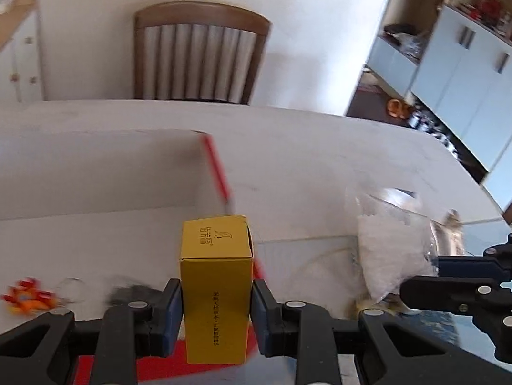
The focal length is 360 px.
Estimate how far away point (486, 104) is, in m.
1.78
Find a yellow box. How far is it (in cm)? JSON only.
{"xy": [215, 251], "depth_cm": 13.9}
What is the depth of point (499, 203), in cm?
176.5
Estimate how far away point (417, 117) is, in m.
2.38
